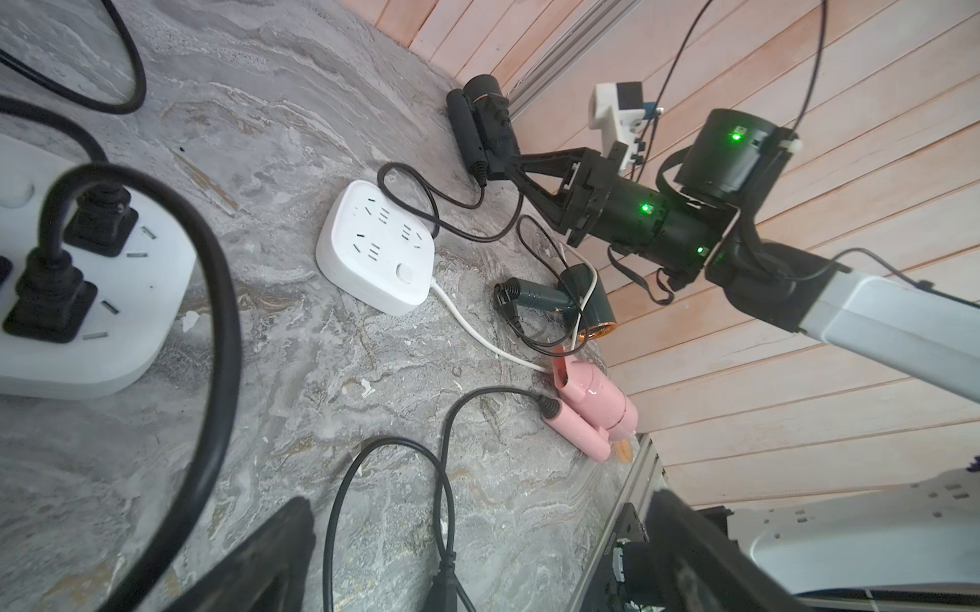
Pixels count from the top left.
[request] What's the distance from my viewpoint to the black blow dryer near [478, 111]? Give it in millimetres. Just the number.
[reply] 526
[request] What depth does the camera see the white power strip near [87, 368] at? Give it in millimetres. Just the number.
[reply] 141
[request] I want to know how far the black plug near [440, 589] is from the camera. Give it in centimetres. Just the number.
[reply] 23.6
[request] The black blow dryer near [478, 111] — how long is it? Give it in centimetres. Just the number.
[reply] 15.9
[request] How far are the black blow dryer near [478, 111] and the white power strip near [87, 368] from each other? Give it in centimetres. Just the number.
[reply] 51.9
